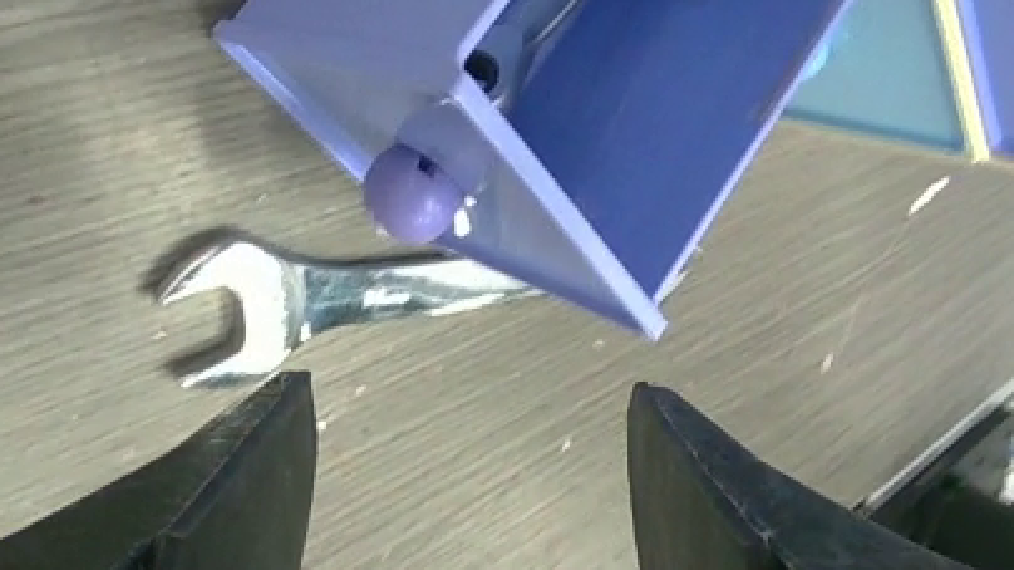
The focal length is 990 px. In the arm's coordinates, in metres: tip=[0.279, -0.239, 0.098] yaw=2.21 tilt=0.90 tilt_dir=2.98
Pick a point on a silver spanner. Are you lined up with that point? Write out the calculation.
Silver spanner: at (289, 295)
Where the gripper would land if lowered vertically: (213, 277)
Offset right in the image ~ 0.017 m
Offset up in the image ~ -0.007 m
Image right, in the arm's axes = (cos(yaw), sin(yaw)) = (cos(2.21), sin(2.21)) = (-0.597, 0.803)
Image up, in the arm's axes = (-sin(yaw), cos(yaw)) = (-0.803, -0.597)
Move = offset right * image right + offset up * image up = 0.017 * (-0.597, 0.803) + (-0.007) * (-0.803, -0.597) = (-0.005, 0.018) m
Target = tip + move = (0.279, -0.239) + (-0.005, 0.018) = (0.274, -0.221) m
Distance to move = sqrt((-0.005)**2 + 0.018**2) = 0.019 m
Lined up (within 0.02 m)? 0.019 < 0.02, so yes
